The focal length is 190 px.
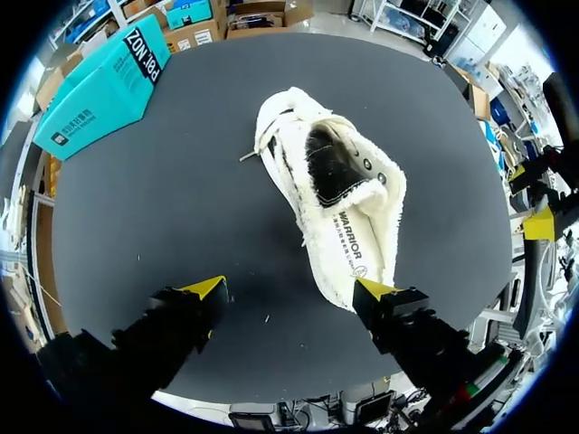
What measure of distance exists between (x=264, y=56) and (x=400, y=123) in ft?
0.908

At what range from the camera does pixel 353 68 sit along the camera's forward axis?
0.281 meters

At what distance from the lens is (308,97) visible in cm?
16.1

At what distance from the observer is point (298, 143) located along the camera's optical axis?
0.139m

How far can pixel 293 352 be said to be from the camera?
18.2cm

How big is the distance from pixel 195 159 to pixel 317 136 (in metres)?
0.159

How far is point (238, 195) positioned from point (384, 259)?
6.66 inches

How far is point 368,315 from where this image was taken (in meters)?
0.077

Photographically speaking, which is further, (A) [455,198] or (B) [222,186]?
(A) [455,198]

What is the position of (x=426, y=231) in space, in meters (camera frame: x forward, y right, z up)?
(0.223, 0.193, -0.027)

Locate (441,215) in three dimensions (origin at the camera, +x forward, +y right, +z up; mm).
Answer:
(230, 231, -5)

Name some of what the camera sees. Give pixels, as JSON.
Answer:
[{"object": "teal shoebox", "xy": [100, 86]}]

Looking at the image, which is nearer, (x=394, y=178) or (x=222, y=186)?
(x=394, y=178)

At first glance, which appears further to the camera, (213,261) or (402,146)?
(402,146)

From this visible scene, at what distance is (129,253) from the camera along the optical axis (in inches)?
7.41

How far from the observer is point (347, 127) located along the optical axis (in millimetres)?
148

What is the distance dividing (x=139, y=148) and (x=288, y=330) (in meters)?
0.334

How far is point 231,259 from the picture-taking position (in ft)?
0.655
